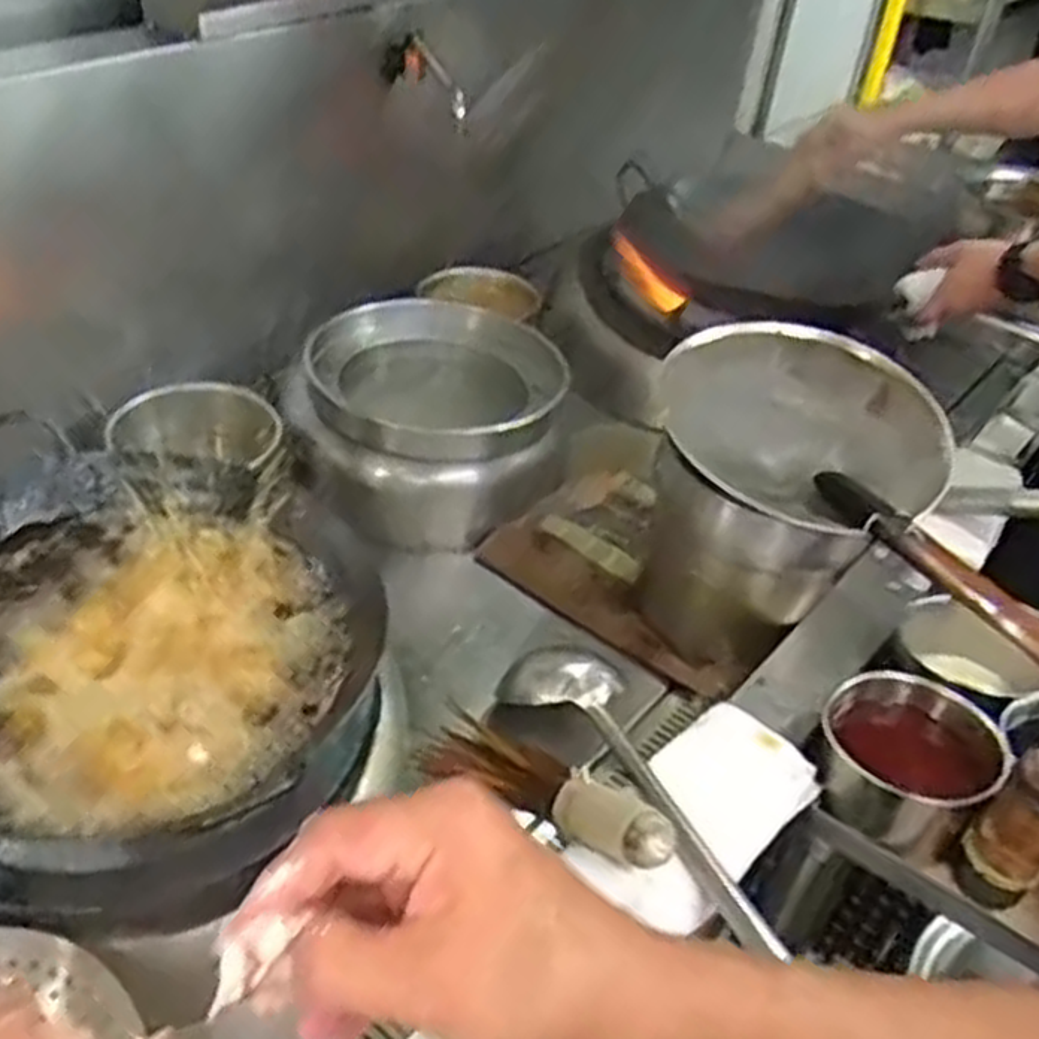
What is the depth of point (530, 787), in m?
0.899
